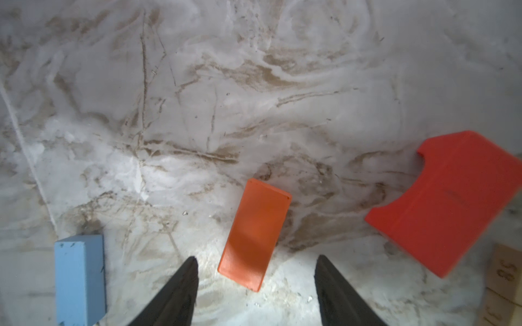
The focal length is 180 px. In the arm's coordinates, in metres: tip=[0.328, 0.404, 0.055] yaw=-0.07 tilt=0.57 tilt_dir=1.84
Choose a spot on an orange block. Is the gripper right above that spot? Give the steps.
Orange block: pixel (255, 234)
Going straight down, the gripper lands at: (261, 251)
Offset right in the image: about -0.004 m
Offset up in the image: about 0.009 m
Image right, in the arm's axes = (cos(yaw), sin(yaw)) = (cos(-0.07), sin(-0.07)) = (0.998, -0.070)
Image up, in the arm's axes = (-sin(yaw), cos(yaw)) = (0.070, 0.998)
Move = offset right * image right + offset up * image up = -0.004 * (0.998, -0.070) + 0.009 * (0.070, 0.998) = (-0.003, 0.009) m
Target = tip + move = (0.328, 0.404) + (-0.003, 0.009) = (0.325, 0.413) m
Length of the move = sqrt((-0.003)^2 + 0.009^2) = 0.009 m
Lined up (within 0.02 m)? 0.009 < 0.02, so yes
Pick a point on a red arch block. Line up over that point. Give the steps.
Red arch block: pixel (449, 206)
Going straight down, the gripper lands at: (261, 251)
Offset right in the image: about 0.091 m
Offset up in the image: about 0.029 m
Image right, in the arm's axes = (cos(yaw), sin(yaw)) = (cos(-0.07), sin(-0.07)) = (0.998, -0.070)
Image up, in the arm's axes = (-sin(yaw), cos(yaw)) = (0.070, 0.998)
Move = offset right * image right + offset up * image up = 0.091 * (0.998, -0.070) + 0.029 * (0.070, 0.998) = (0.093, 0.023) m
Target = tip + move = (0.328, 0.404) + (0.093, 0.023) = (0.421, 0.427) m
Length of the move = sqrt(0.093^2 + 0.023^2) = 0.096 m
Already lined up (within 0.02 m)? 0.096 >= 0.02, so no
